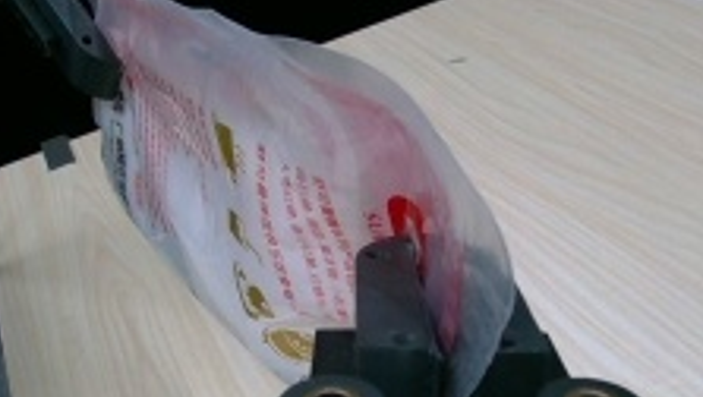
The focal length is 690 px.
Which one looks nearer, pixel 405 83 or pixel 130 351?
pixel 130 351

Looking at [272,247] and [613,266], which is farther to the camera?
[613,266]

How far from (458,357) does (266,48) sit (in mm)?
75

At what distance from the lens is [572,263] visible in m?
0.369

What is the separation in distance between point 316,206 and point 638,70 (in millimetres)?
437

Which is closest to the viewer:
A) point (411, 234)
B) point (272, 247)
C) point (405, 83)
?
point (411, 234)

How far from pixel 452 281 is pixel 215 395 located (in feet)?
0.883

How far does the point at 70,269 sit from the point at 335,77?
360 mm

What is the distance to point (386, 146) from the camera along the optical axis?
11.5cm

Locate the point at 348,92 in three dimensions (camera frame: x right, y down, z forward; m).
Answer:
(0.000, -0.018, 0.117)

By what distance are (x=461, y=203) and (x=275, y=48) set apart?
0.056 metres

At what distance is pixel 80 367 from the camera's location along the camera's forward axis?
36.2 cm

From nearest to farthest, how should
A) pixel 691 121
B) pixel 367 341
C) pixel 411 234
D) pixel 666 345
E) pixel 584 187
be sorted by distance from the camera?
pixel 367 341, pixel 411 234, pixel 666 345, pixel 584 187, pixel 691 121

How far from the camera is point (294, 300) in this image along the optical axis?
16.8cm

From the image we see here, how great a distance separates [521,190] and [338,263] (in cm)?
29.7

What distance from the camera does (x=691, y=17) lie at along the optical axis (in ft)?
1.837

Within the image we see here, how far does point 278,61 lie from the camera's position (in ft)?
0.431

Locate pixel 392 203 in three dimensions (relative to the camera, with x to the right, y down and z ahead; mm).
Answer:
(7, 1, 120)

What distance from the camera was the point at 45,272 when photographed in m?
0.430

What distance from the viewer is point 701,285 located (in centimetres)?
34.3

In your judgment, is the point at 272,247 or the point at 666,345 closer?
the point at 272,247

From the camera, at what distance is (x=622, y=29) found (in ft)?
1.840

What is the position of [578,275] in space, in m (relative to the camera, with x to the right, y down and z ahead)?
(0.121, 0.041, 0.360)
